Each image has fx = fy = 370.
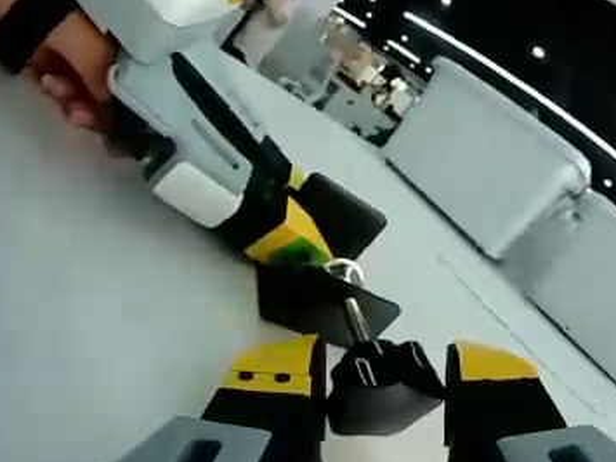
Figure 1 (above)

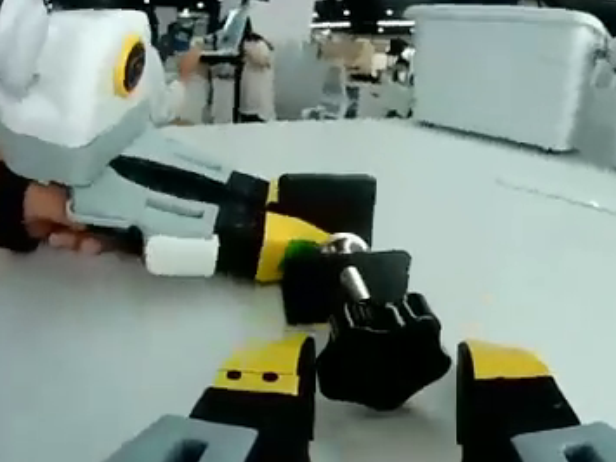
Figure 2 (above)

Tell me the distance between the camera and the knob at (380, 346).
94 mm.

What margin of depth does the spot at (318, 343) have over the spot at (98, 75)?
31 mm.

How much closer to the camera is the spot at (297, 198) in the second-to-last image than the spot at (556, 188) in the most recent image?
188 mm.

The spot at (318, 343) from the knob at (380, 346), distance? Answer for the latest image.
51 mm.

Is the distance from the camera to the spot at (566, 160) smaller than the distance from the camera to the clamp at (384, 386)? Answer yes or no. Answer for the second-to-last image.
No.

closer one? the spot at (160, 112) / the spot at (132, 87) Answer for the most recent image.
The spot at (132, 87).

